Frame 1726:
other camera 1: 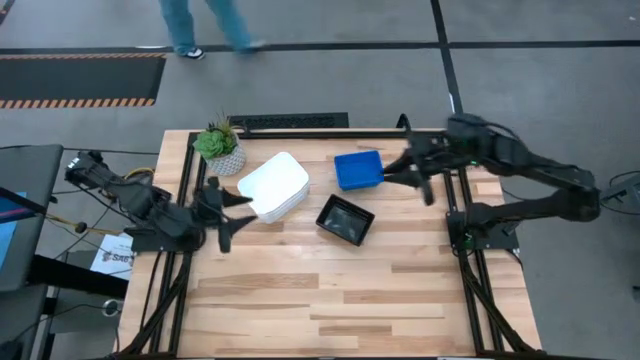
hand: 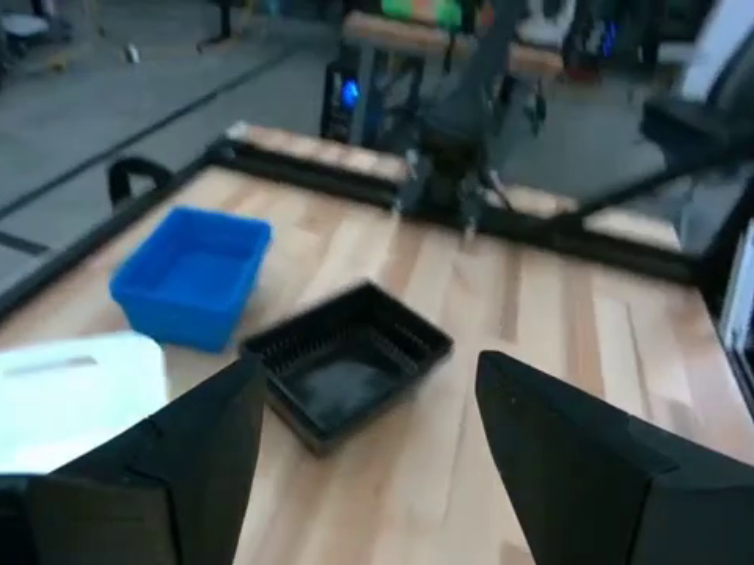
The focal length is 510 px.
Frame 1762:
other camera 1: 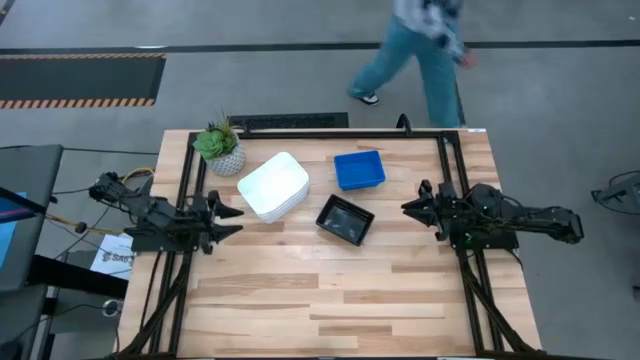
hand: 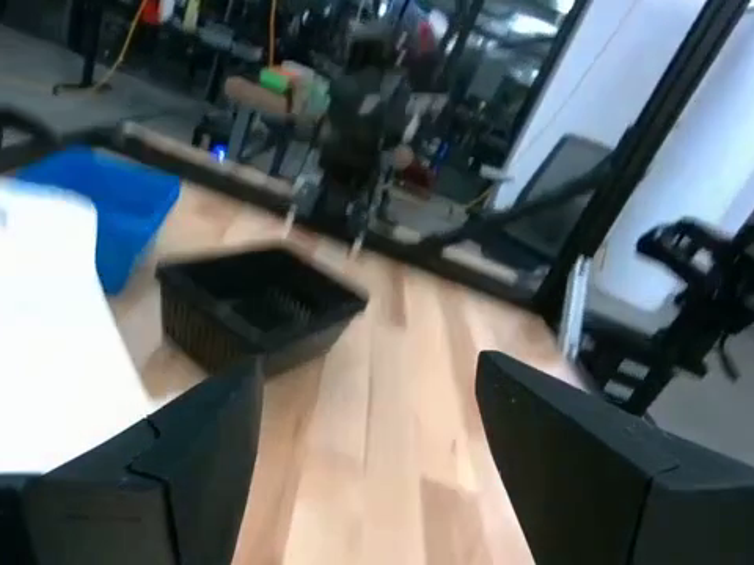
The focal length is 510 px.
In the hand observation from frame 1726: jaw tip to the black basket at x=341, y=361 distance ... 39.7 centimeters.
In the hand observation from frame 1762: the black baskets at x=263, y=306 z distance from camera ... 49.1 centimeters.
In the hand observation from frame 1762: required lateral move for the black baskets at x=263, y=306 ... Left.
